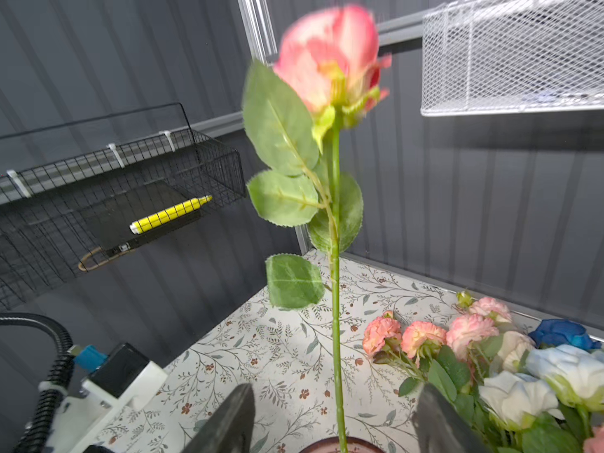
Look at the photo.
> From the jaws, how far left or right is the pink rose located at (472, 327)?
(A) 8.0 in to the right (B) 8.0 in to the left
(A)
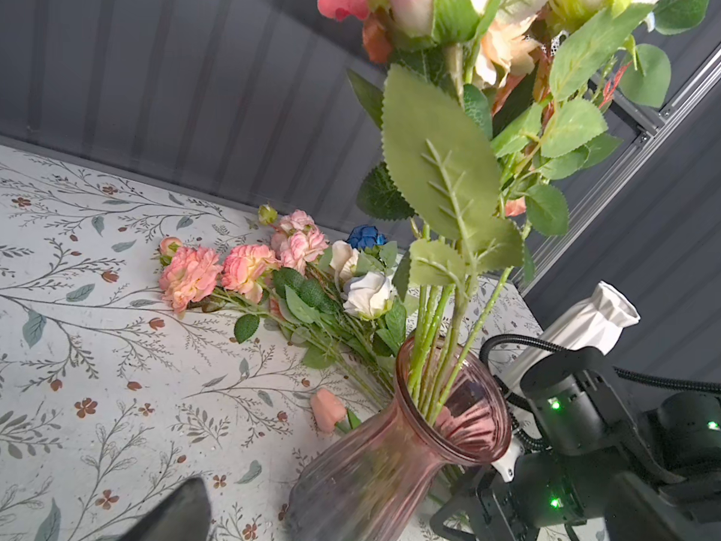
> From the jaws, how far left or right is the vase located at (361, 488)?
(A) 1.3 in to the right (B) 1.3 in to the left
(B)
